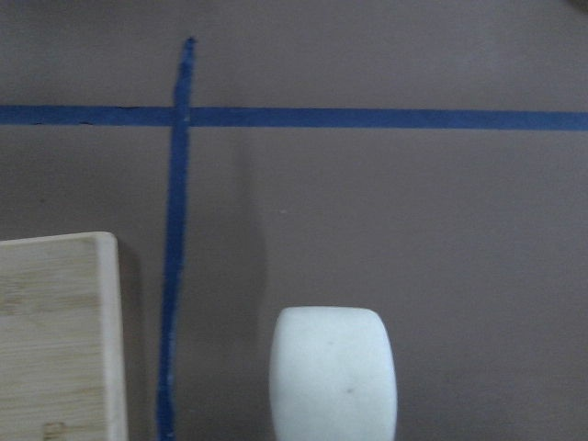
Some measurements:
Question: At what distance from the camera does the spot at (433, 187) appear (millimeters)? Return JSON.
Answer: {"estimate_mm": 226}

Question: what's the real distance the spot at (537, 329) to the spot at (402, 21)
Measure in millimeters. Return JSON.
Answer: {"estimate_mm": 179}

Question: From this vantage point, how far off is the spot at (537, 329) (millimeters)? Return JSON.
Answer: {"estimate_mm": 225}

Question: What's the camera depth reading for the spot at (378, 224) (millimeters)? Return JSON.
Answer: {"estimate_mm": 223}

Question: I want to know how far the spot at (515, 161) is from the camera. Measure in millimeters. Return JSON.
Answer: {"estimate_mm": 229}

